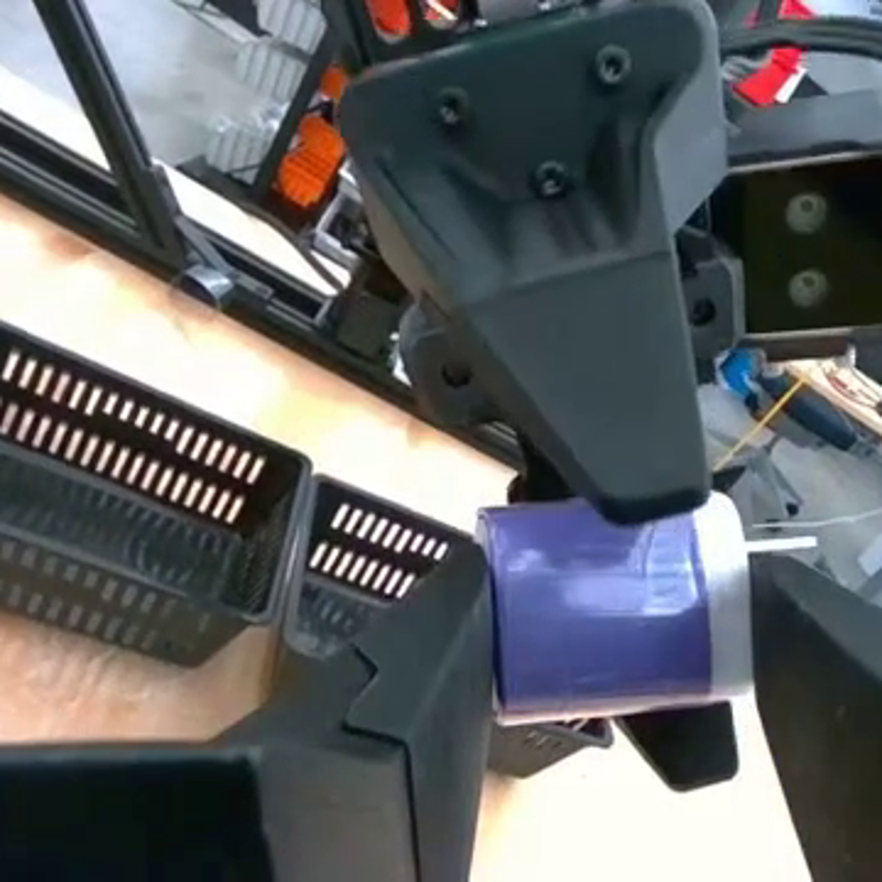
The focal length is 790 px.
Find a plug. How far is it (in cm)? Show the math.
Location: (608, 608)
Edges: (495, 619), (748, 592)
Apparent size = sqrt((748 - 495)^2 + (619 - 592)^2) = 254 px
Real size: about 2.7 cm
Distance = focal length * real size / apparent size = 790 * 2.7 / 254 = 8.4 cm
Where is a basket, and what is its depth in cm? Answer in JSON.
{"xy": [50, 501], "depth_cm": 33.1}
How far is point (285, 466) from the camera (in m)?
0.368
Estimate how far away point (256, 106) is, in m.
2.551
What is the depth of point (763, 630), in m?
0.093
